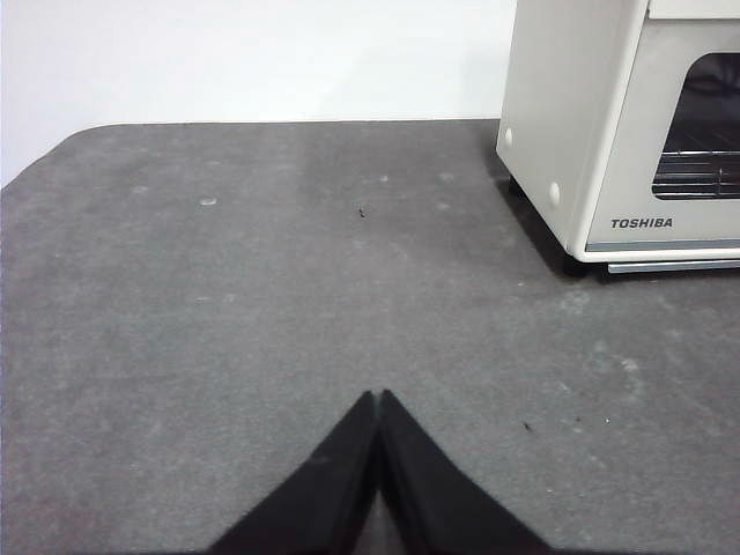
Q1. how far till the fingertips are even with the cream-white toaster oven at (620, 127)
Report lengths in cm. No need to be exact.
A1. about 22cm

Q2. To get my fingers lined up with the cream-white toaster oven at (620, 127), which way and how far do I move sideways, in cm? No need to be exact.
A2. 14cm right

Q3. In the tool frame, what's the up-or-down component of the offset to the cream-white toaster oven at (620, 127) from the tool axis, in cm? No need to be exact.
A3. 5cm up

